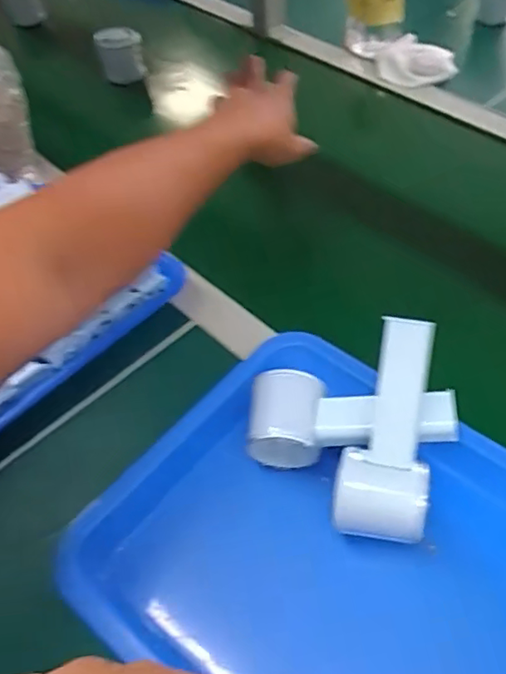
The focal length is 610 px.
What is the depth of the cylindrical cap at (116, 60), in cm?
88.1
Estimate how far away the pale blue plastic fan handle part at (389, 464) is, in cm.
42.2
